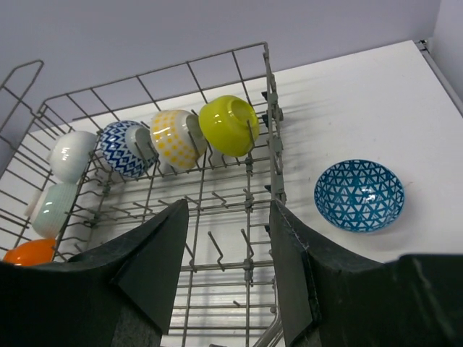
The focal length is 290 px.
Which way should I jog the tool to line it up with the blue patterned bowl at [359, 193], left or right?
right
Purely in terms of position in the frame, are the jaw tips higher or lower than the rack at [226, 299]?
higher
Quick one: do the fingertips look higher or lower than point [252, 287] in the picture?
higher
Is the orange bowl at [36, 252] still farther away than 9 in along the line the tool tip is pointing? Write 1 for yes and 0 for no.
0
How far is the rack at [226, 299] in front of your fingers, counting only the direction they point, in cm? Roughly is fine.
4
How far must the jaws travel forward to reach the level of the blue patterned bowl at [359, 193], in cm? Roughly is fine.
18
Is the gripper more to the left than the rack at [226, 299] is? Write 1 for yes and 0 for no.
0
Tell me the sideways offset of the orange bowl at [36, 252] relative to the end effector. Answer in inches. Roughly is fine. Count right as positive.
-12
